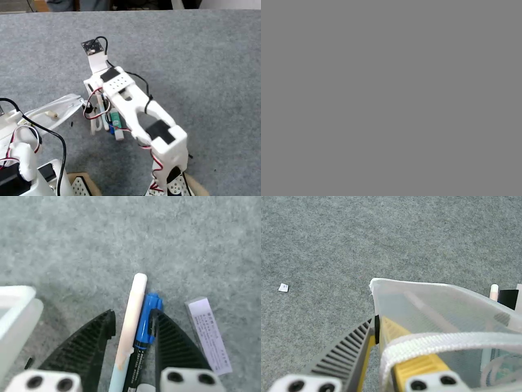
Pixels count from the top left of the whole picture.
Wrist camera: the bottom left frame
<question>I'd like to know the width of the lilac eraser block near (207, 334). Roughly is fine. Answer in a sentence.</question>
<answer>The lilac eraser block near (207, 334) measures 16 mm across.</answer>
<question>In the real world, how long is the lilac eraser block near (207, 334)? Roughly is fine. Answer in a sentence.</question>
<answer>The physical length of the lilac eraser block near (207, 334) comes to roughly 62 mm.</answer>
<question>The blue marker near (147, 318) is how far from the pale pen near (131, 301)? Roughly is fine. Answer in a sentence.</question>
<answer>Taking depth into account, the pale pen near (131, 301) and the blue marker near (147, 318) are 18 mm apart.</answer>
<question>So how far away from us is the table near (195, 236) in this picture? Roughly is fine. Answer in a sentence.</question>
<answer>Relative to the camera, the table near (195, 236) sits at a depth of 150 mm.</answer>
